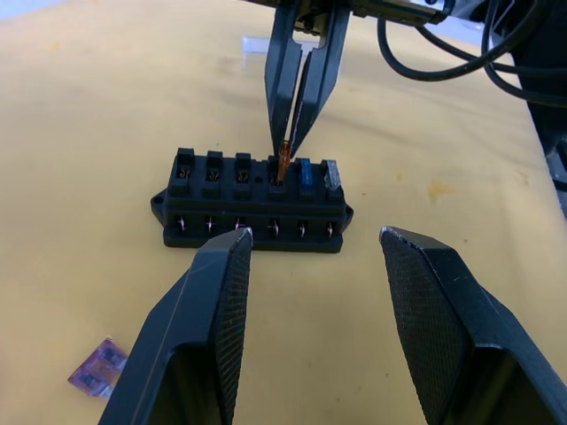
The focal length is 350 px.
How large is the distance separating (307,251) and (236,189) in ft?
0.168

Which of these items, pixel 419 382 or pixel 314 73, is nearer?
pixel 419 382

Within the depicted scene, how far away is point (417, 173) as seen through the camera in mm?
248

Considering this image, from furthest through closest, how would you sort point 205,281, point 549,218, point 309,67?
1. point 549,218
2. point 309,67
3. point 205,281

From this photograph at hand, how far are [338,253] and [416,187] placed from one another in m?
0.085

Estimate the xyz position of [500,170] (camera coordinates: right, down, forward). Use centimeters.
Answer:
(17.1, -2.9, 26.7)

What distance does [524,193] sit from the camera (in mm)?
250

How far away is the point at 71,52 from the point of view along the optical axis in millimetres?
309

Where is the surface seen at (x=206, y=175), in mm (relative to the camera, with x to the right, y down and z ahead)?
(-39, -17, 183)

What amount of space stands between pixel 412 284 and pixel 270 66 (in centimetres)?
12.1

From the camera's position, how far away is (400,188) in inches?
9.24

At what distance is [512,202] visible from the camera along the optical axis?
0.791 ft

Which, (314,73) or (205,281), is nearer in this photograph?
(205,281)

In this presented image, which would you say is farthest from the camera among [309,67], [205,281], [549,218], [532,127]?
[532,127]

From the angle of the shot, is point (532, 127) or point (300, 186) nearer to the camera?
point (300, 186)

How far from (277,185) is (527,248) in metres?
0.161

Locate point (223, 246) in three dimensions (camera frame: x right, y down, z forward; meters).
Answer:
(-0.013, 0.009, 0.079)

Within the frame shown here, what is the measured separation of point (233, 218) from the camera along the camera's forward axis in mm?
178

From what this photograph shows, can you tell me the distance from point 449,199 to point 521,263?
58 mm

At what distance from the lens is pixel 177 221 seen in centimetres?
17.8

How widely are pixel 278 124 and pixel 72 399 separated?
14.3 cm

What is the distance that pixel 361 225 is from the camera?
21.0 cm

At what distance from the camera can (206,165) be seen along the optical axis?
0.611 feet
